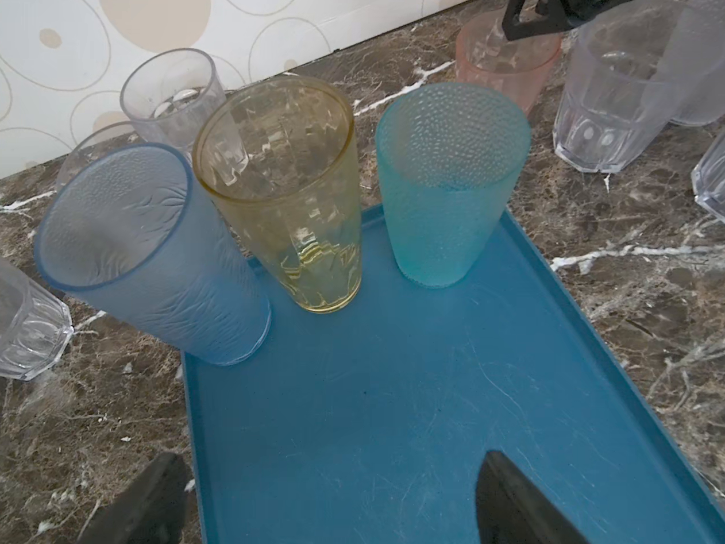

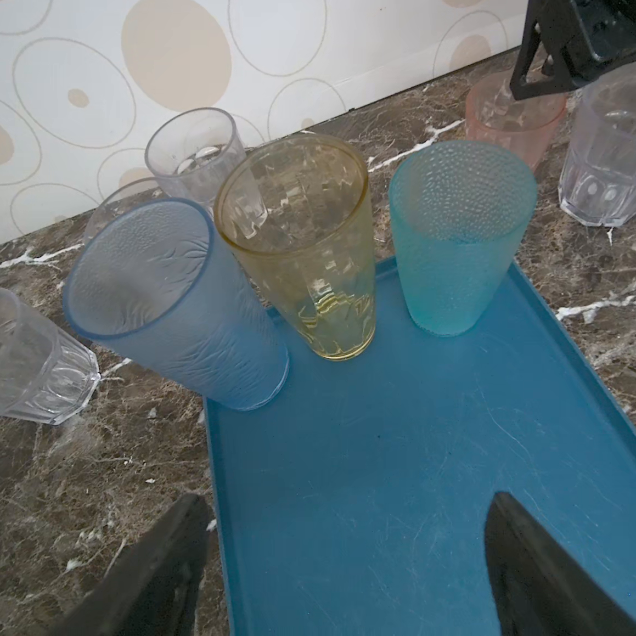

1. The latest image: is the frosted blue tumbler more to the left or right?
left
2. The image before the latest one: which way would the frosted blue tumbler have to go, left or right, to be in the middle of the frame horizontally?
right
